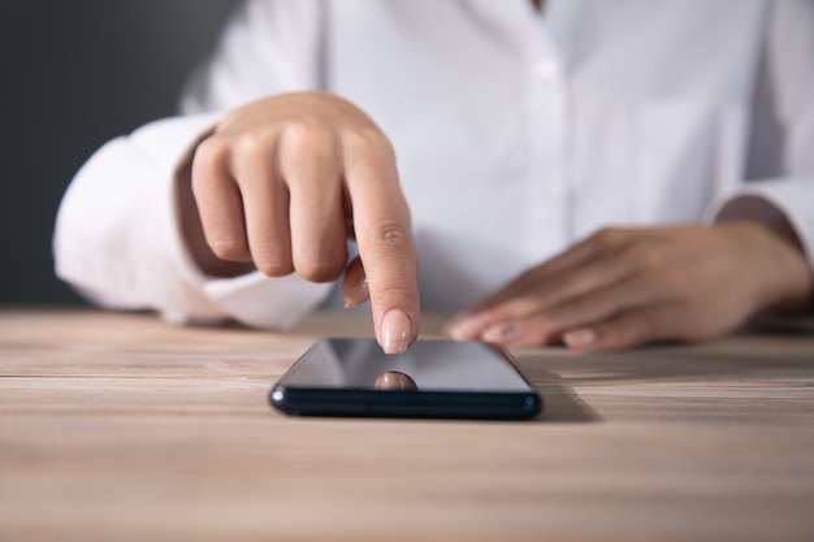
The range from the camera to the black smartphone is 0.340 m.
